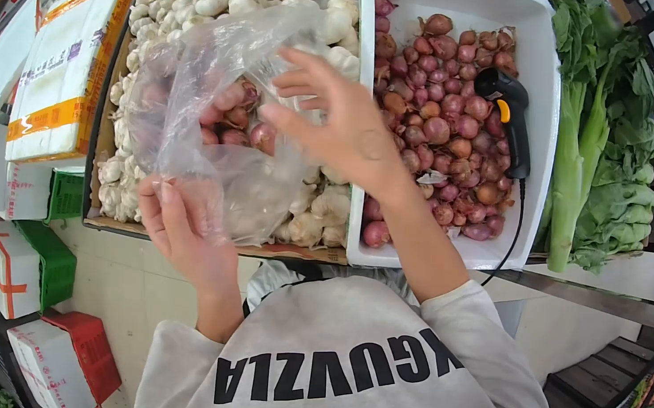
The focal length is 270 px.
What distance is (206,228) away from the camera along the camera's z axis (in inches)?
7.40

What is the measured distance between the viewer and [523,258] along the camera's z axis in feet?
1.107

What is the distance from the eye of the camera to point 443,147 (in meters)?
0.393

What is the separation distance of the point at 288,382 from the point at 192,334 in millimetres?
146

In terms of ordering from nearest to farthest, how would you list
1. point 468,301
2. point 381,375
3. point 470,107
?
point 381,375
point 468,301
point 470,107

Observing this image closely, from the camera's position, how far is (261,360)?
0.703 ft

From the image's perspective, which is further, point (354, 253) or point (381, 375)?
point (354, 253)

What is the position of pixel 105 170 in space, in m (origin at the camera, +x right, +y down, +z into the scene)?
(-0.415, -0.062, 0.388)

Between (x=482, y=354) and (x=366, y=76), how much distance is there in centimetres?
31.4

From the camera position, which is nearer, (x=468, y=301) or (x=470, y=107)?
(x=468, y=301)

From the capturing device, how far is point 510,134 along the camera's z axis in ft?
1.081

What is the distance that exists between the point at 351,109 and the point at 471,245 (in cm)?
33.8

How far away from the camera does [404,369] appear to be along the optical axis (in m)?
0.197

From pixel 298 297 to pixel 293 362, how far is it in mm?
132

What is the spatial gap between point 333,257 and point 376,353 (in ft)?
0.574

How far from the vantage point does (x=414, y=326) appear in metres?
0.243

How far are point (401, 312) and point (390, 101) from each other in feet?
0.912

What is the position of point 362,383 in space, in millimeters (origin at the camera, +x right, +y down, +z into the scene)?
(32, 147, 188)

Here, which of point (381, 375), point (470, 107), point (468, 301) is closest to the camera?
point (381, 375)

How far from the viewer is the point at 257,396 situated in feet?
0.579

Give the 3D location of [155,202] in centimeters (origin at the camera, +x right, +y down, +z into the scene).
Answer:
(-12.6, -0.1, 17.3)

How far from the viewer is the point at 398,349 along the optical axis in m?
0.218

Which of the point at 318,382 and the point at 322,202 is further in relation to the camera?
the point at 322,202
